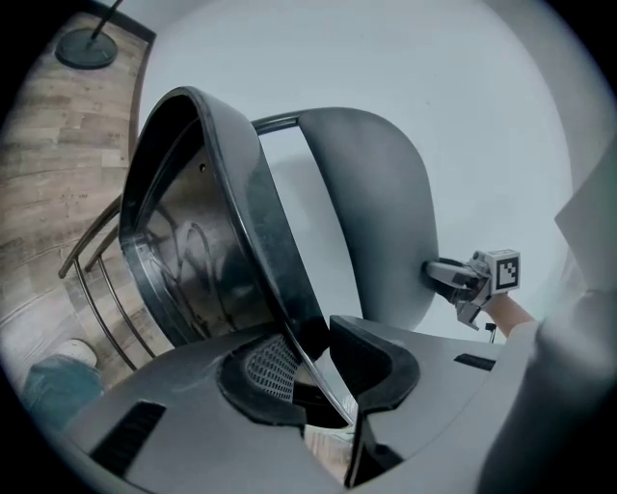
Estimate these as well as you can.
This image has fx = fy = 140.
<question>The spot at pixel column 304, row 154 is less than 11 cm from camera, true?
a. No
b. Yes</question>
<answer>a.</answer>
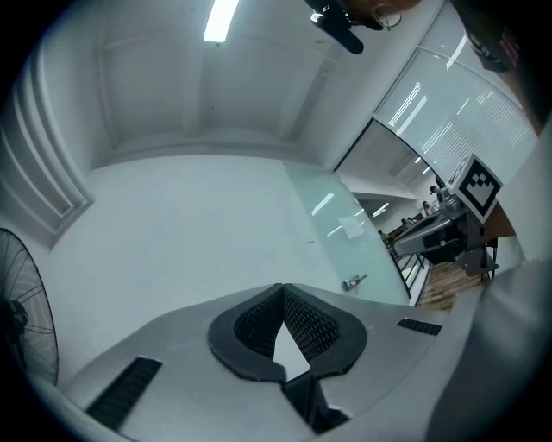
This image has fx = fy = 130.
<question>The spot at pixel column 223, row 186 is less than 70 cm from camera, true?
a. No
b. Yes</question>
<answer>a.</answer>
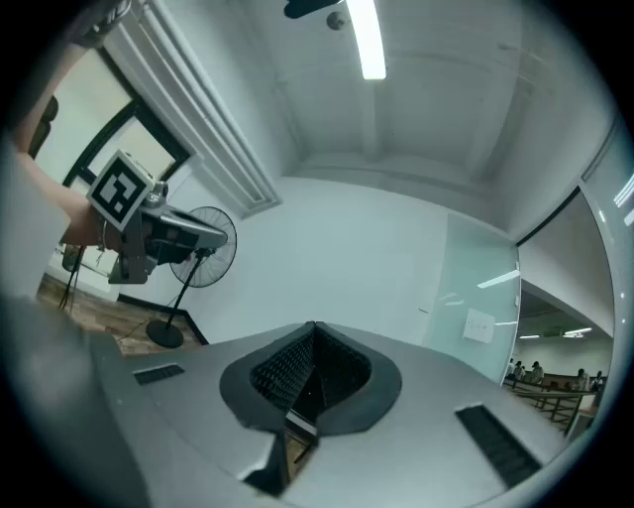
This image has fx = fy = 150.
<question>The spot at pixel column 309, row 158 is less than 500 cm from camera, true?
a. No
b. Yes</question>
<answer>b.</answer>
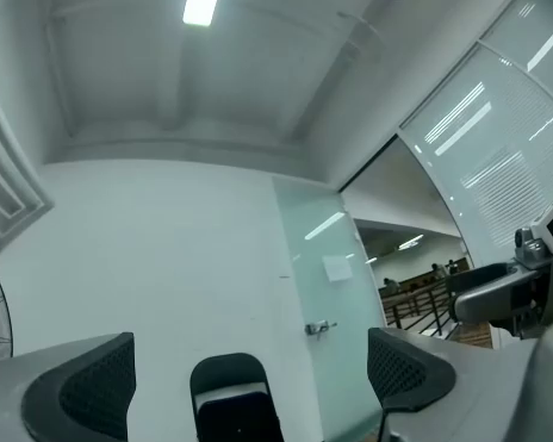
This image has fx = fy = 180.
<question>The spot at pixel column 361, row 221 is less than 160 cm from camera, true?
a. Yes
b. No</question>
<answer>b.</answer>
